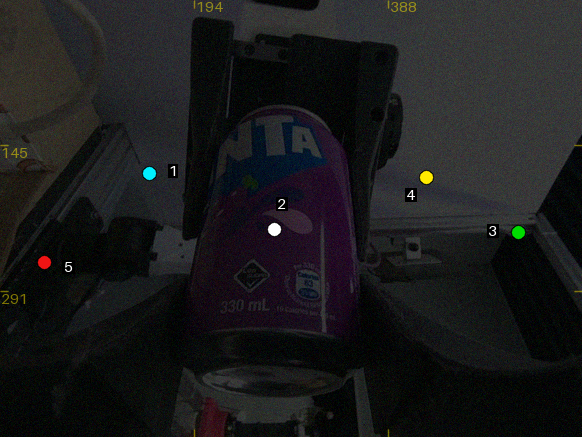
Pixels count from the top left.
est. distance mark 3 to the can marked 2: 95.1 centimeters
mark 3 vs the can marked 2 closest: the can marked 2
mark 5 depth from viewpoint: 49.3 centimeters
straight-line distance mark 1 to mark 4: 63.2 centimeters
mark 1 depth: 80.1 centimeters
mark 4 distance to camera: 80.6 centimeters
